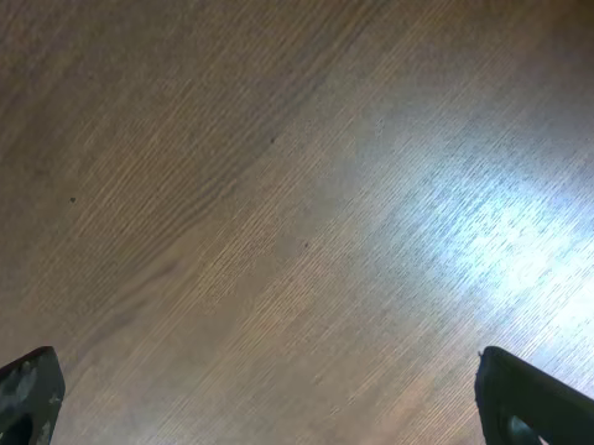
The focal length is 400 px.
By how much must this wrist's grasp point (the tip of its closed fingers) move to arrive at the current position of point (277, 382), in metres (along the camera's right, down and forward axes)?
(-0.010, 0.094, 0.227)

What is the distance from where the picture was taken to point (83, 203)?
267 mm

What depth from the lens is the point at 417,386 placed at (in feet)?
1.126

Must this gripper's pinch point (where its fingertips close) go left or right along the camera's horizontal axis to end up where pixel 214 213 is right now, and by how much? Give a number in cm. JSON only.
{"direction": "left", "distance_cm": 5.3}

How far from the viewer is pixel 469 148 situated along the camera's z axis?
11.91 inches

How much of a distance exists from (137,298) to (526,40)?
1.098ft

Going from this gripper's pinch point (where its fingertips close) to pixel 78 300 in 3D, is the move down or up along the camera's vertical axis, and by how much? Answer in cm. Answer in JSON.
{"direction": "down", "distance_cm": 2.3}

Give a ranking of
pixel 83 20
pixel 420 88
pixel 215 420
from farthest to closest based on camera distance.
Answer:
pixel 215 420
pixel 420 88
pixel 83 20

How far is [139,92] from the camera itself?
25.7 centimetres

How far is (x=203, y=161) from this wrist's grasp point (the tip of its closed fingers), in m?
0.203

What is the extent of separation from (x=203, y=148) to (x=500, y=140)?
21.7 centimetres

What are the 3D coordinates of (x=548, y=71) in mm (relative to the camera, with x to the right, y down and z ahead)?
(181, -110, 299)

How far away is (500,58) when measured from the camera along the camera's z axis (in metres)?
0.291

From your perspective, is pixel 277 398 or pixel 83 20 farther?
pixel 277 398

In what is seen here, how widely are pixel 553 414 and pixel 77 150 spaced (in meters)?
0.279

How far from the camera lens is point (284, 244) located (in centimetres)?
29.7

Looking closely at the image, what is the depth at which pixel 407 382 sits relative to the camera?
0.341 m

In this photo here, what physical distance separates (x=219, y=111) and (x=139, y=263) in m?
0.122

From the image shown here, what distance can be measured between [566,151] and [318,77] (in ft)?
0.654

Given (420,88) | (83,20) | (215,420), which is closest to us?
(83,20)

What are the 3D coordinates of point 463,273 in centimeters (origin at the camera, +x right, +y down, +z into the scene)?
(13.1, 4.1, 32.5)

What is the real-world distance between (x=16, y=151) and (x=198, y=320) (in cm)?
17.1

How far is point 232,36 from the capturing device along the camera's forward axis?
259mm

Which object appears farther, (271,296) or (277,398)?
(277,398)

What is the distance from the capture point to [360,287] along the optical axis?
314mm

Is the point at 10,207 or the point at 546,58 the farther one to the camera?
the point at 546,58

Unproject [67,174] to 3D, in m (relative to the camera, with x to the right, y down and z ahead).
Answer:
(-0.155, -0.032, 0.261)
